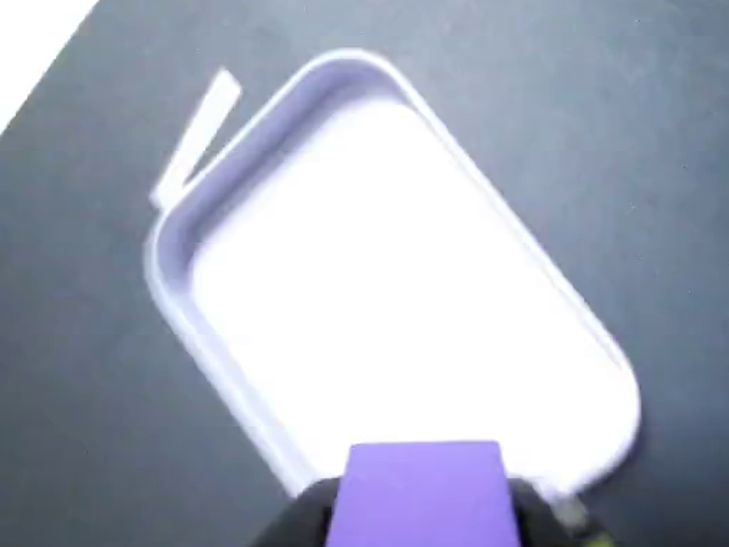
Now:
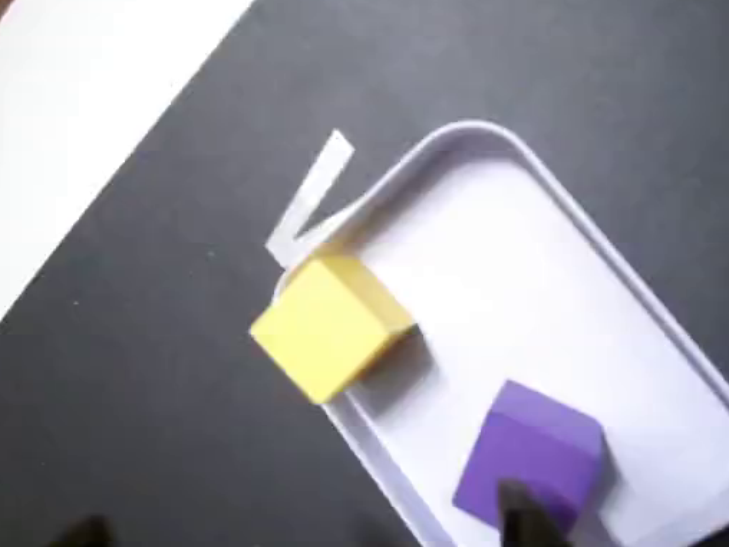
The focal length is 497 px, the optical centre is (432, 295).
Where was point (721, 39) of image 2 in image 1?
out of view
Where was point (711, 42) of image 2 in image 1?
out of view
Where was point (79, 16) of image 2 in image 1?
out of view
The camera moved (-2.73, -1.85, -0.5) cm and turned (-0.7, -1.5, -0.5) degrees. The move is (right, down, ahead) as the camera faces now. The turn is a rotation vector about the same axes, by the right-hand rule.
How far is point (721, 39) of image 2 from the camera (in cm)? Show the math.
Match in image 1: out of view, so can't triangulate
Estimated depth: about 12.2 cm
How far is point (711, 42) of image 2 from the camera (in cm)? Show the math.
Match in image 1: out of view, so can't triangulate
Estimated depth: about 12.2 cm
